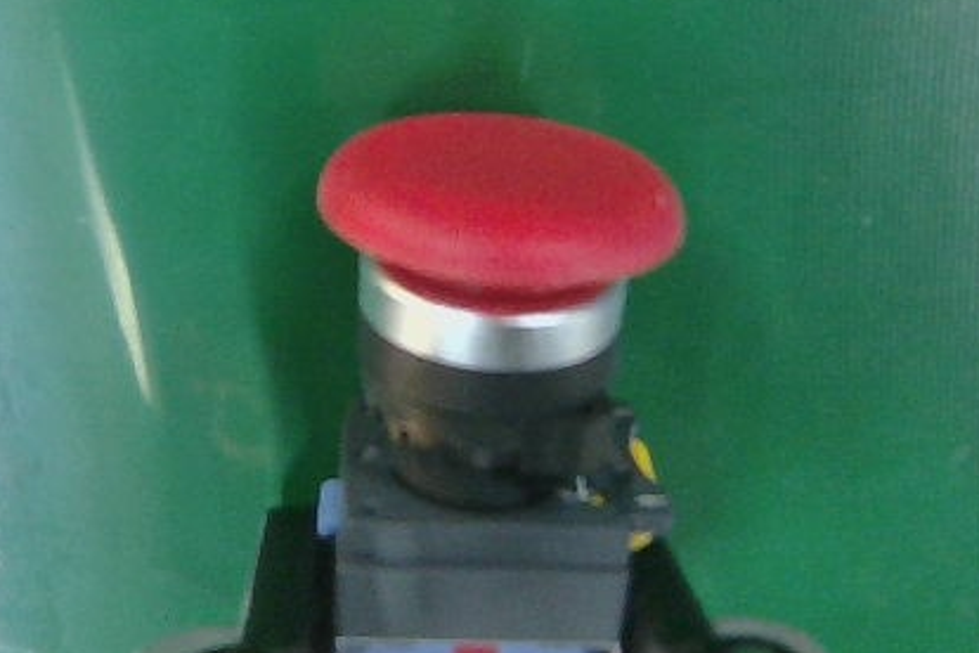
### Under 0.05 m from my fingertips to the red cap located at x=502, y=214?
No.

